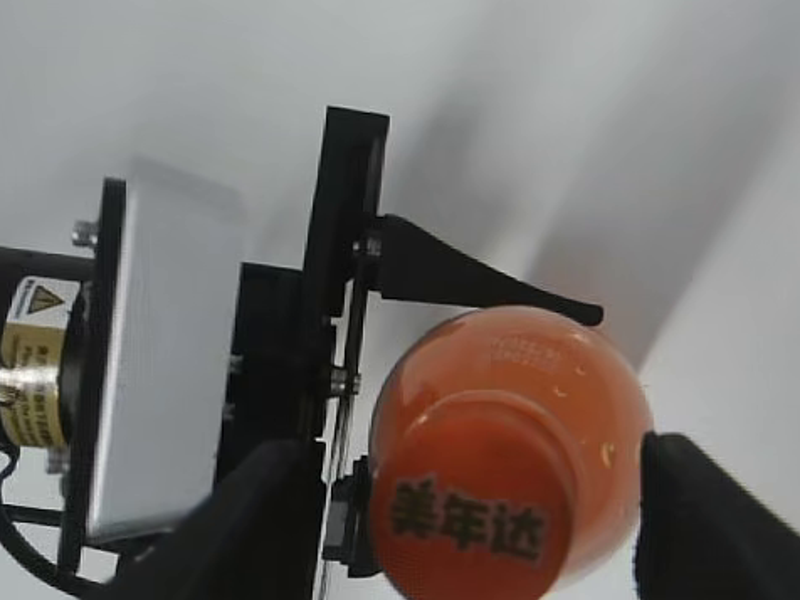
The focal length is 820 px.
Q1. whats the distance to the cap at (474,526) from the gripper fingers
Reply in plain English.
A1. Right now, the cap at (474,526) is 0.4 cm from the gripper tips.

